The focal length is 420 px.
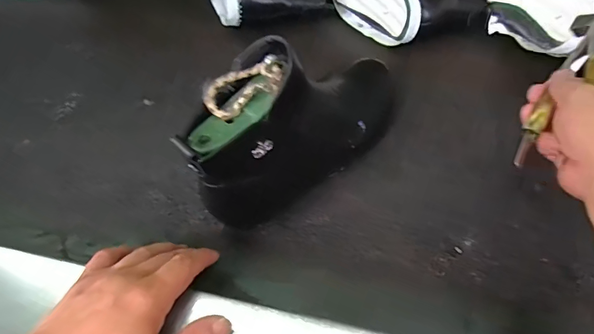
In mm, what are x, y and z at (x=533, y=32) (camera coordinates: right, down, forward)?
(269, -153, 479)

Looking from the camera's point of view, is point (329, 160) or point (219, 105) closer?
point (219, 105)

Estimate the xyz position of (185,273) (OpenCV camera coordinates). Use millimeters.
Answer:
(-82, 78, 309)

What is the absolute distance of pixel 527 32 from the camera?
0.49m

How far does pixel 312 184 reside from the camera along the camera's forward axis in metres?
0.40

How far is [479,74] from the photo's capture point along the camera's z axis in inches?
20.73

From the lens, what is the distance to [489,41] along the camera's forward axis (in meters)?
0.53

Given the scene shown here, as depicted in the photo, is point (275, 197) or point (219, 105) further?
point (275, 197)

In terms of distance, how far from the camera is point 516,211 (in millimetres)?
408

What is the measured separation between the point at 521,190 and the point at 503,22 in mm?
229

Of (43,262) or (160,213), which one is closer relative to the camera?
(43,262)

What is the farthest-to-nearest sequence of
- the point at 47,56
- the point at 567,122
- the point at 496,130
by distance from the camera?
the point at 47,56, the point at 496,130, the point at 567,122

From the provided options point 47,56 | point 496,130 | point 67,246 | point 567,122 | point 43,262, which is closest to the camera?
point 567,122

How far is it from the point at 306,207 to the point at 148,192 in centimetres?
16.0

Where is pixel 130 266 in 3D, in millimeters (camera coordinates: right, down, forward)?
(-121, 72, 306)

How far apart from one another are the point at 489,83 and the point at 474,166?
144 mm

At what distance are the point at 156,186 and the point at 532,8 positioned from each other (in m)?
0.46

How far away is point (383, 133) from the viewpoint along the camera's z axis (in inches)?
17.89

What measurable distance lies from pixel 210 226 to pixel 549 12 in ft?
1.41

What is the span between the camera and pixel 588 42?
379mm

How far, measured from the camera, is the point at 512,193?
1.367ft

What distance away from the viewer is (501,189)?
1.381 ft

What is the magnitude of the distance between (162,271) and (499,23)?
1.589 ft
